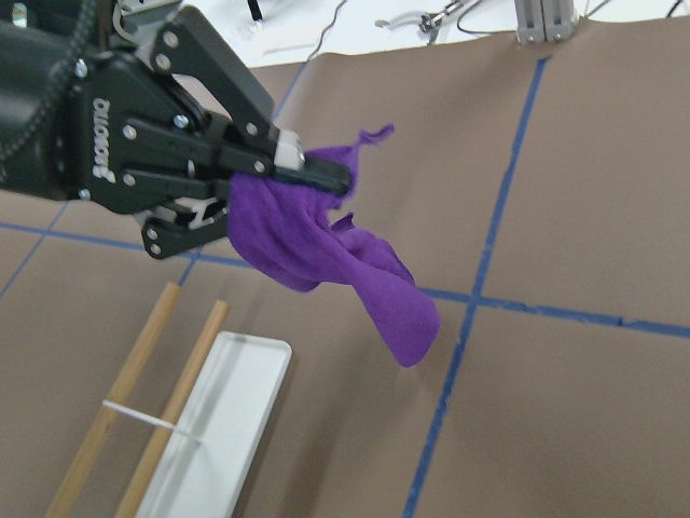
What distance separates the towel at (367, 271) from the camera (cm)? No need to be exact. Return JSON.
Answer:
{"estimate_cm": 30}
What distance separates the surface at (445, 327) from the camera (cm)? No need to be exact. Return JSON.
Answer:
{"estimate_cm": 49}
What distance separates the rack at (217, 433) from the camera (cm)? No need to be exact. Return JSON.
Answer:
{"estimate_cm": 53}
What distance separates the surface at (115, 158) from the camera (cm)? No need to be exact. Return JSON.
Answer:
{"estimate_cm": 23}
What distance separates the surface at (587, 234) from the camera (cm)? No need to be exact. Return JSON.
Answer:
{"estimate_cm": 48}
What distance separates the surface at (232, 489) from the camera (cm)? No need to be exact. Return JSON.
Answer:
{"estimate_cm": 49}
